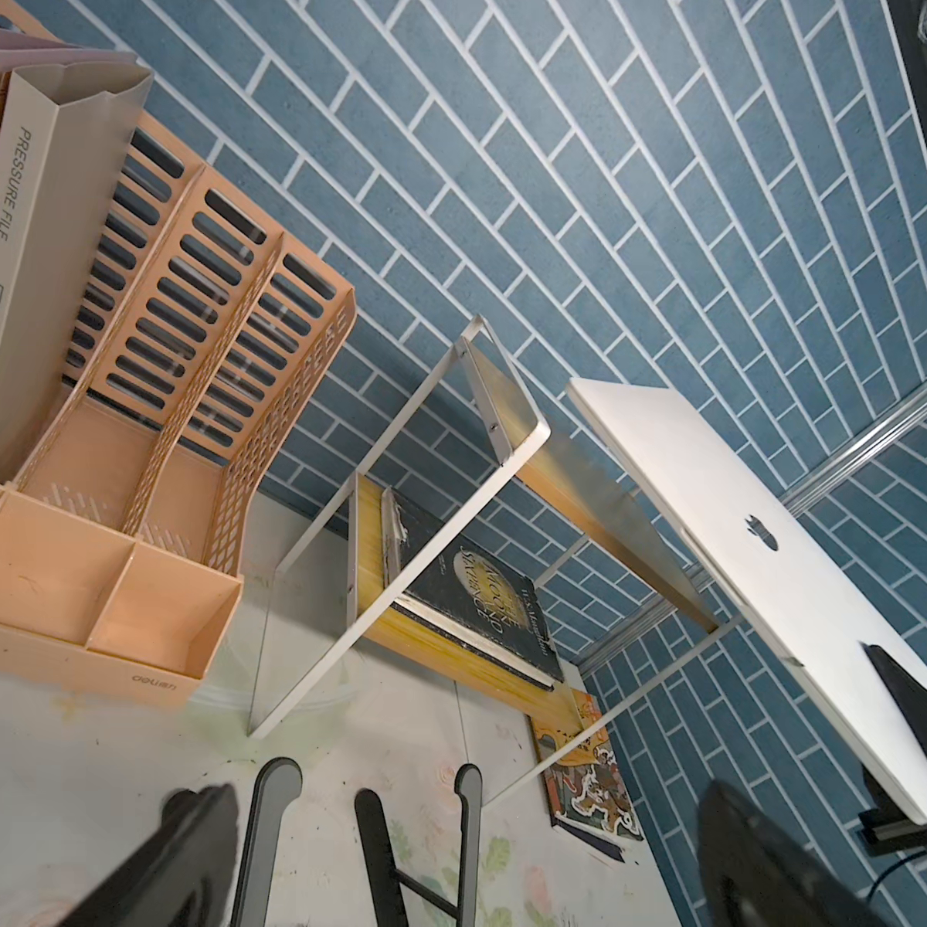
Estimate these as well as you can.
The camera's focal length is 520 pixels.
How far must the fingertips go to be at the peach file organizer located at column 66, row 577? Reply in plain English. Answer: Right now, the peach file organizer located at column 66, row 577 is 0.410 meters from the gripper tips.
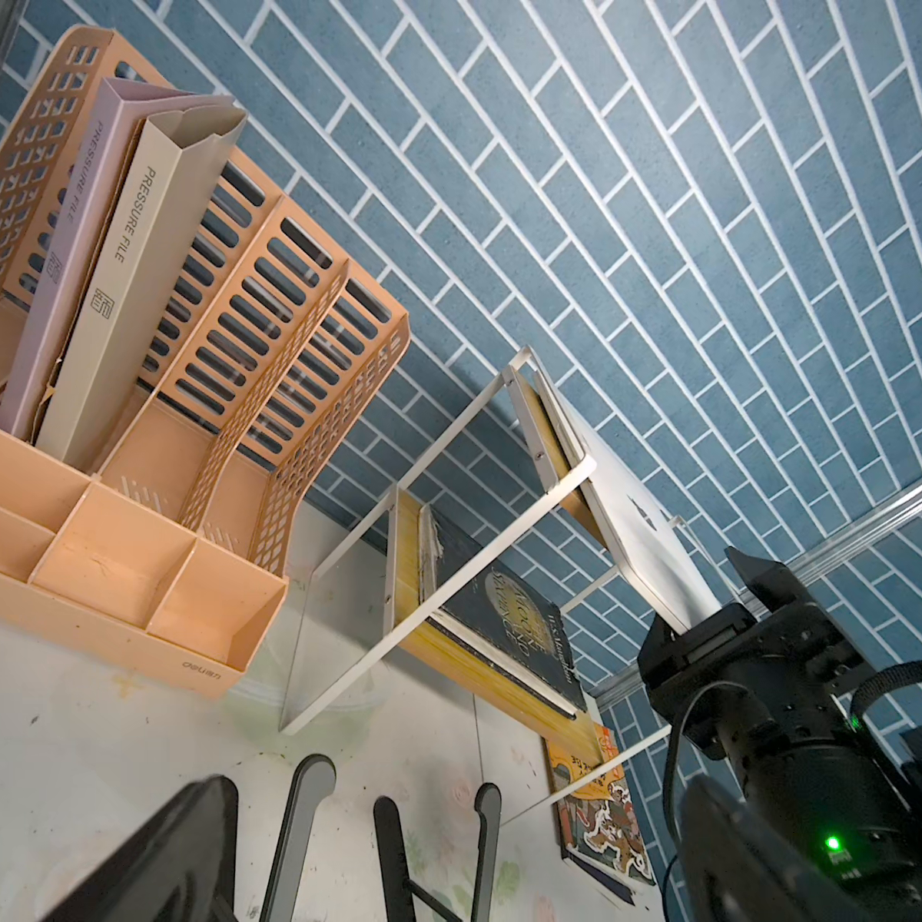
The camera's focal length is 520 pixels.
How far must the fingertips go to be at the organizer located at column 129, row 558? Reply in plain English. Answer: Right now, the organizer located at column 129, row 558 is 0.404 meters from the gripper tips.
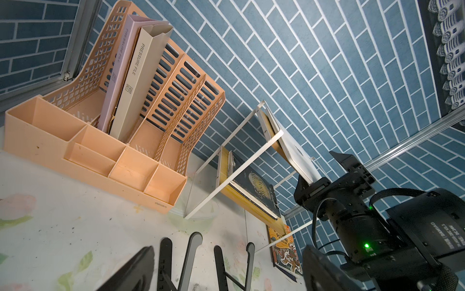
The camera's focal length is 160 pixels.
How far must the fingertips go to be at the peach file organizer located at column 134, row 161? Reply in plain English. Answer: Right now, the peach file organizer located at column 134, row 161 is 0.381 meters from the gripper tips.
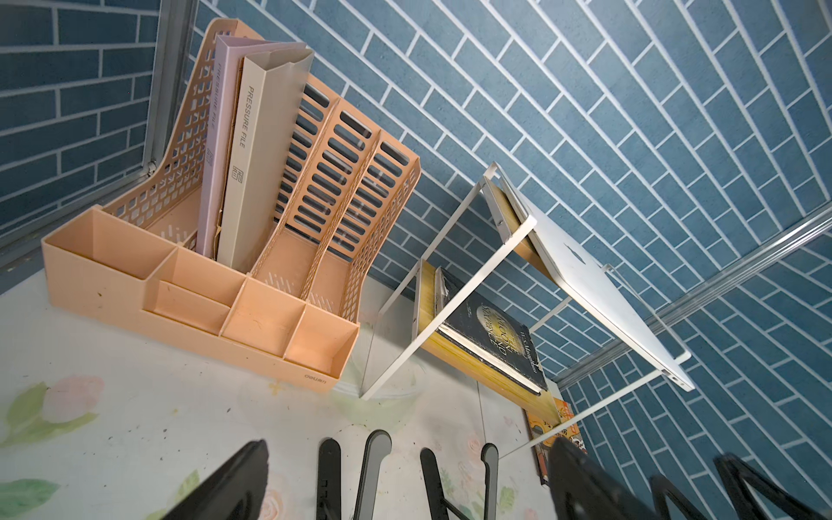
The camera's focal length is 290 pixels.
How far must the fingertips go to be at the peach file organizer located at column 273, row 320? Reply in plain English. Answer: Right now, the peach file organizer located at column 273, row 320 is 0.372 meters from the gripper tips.
